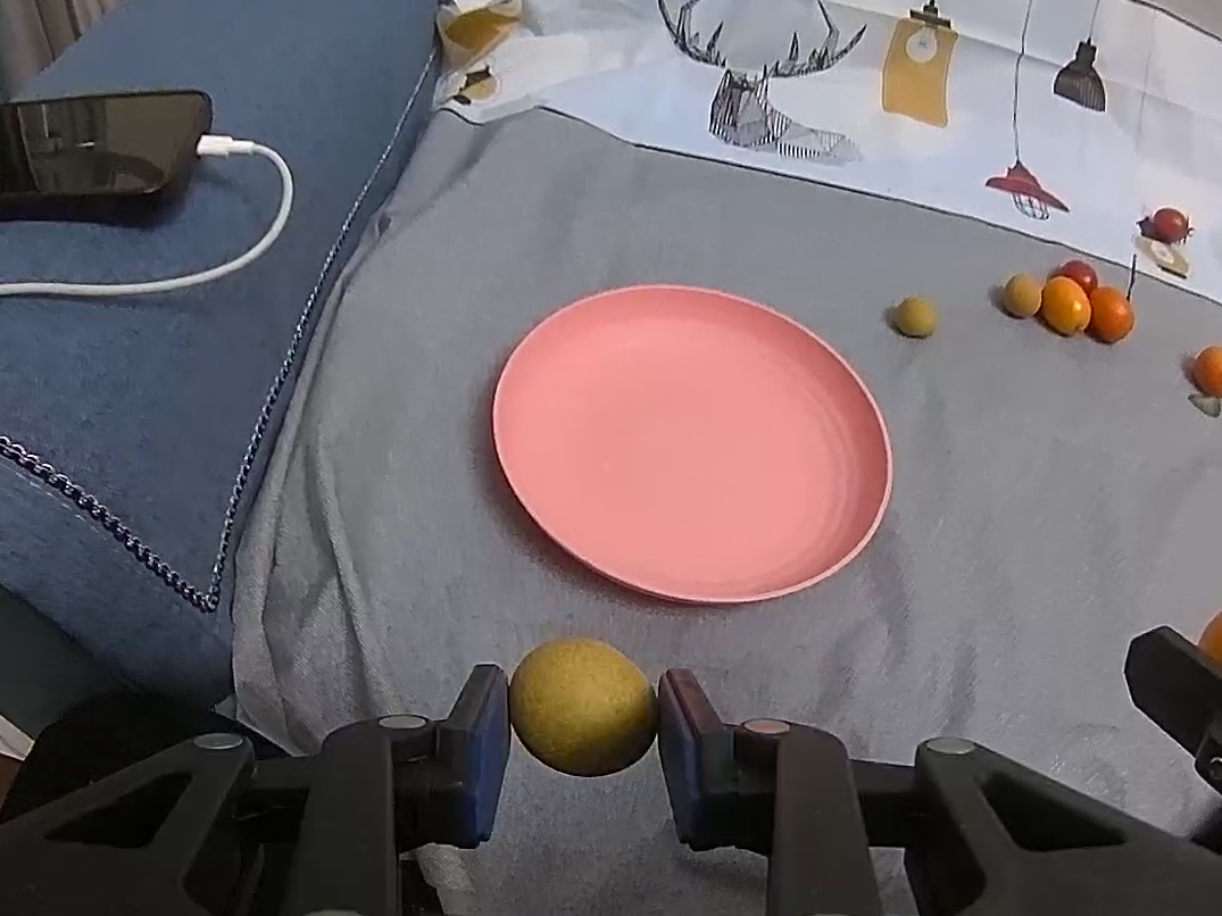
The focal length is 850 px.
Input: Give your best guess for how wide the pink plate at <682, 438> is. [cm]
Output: 20.0 cm
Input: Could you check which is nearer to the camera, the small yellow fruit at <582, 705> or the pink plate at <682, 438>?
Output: The small yellow fruit
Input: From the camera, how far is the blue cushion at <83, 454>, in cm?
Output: 24.6 cm
